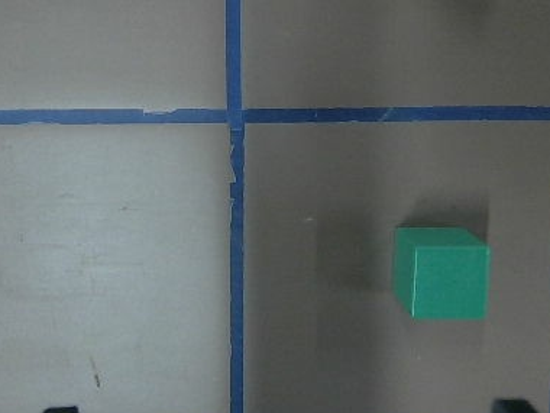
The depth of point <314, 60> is 45.1 centimeters.
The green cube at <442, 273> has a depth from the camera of 44.0 centimeters.
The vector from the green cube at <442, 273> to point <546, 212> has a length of 10.6 centimeters.
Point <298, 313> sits 49.1 centimeters from the camera.
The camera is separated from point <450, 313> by 44.6 centimeters.
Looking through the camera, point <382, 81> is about 45.9 centimeters away.
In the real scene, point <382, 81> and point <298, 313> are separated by 17.4 centimeters, point to point.
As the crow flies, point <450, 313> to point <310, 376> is 11.8 centimeters.
